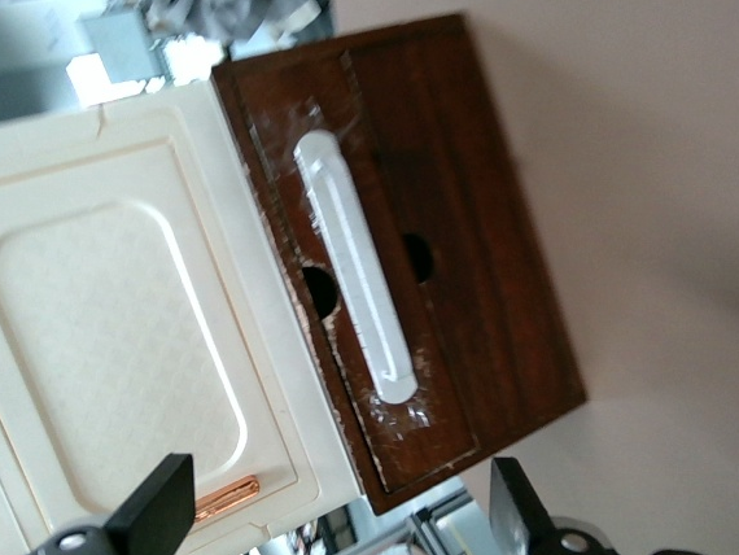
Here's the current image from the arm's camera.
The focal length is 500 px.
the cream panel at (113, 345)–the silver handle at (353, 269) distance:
0.172m
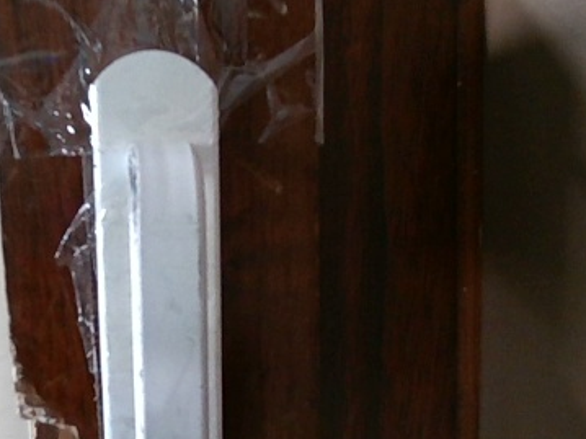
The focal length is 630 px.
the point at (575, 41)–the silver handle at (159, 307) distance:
0.193m
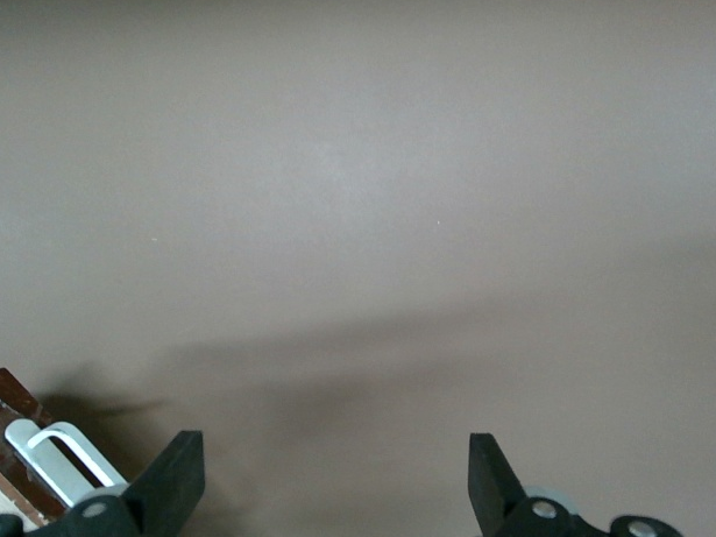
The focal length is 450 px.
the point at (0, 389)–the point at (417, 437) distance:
0.442m
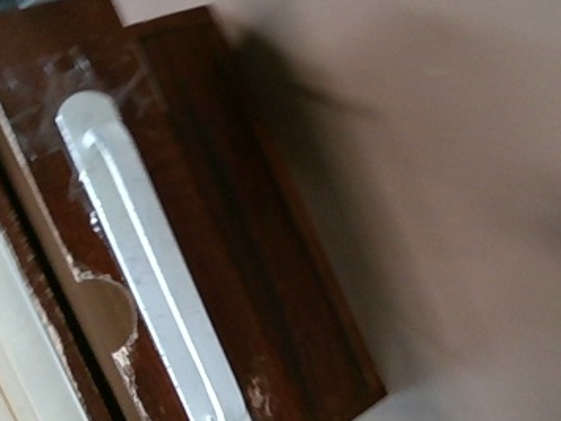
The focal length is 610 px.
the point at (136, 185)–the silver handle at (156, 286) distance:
0.054m
